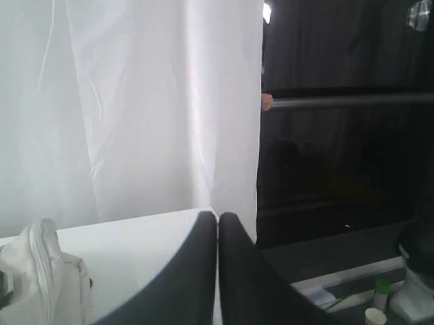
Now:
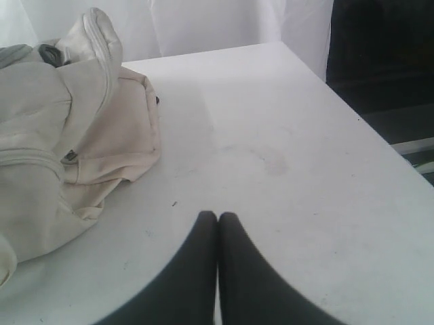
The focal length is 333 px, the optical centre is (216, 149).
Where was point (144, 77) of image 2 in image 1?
[80, 260]
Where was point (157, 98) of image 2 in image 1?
[91, 281]
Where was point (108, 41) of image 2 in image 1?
[52, 259]
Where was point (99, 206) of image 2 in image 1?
out of view
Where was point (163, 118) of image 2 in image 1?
[96, 307]
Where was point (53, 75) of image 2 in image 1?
out of view
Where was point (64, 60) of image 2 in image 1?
[7, 291]
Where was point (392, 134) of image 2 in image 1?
[316, 266]
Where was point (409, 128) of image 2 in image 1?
[330, 260]
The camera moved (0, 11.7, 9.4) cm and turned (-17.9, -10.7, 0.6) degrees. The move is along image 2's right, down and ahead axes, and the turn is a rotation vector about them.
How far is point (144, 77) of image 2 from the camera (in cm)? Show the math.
In image 1: (80, 260)
Lens distortion: small
Without the rotation = (80, 260) rotated by (17.9, 10.7, -0.6) degrees = (154, 150)
Disparity in y = 150 - 77 = 73 px
Pixels from centre = 150 - 149 = 1 px
Depth = (focal length × move down - pixels from centre × move ahead) / disparity = (333 × 11.7 - 1 × 9.4) / 73 = (3896.1 - 9.4) / 73 = 3886.7 / 73 = 53.2 cm
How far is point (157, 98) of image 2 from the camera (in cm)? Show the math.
In image 1: (91, 281)
Lens distortion: small
Without the rotation = (91, 281) rotated by (17.9, 10.7, -0.6) degrees = (165, 168)
Disparity in y = 168 - 98 = 70 px
Pixels from centre = 168 - 149 = 19 px
Depth = (focal length × move down - pixels from centre × move ahead) / disparity = (333 × 11.7 - 19 × 9.4) / 70 = (3896.1 - 178.6) / 70 = 3717.5 / 70 = 53.1 cm
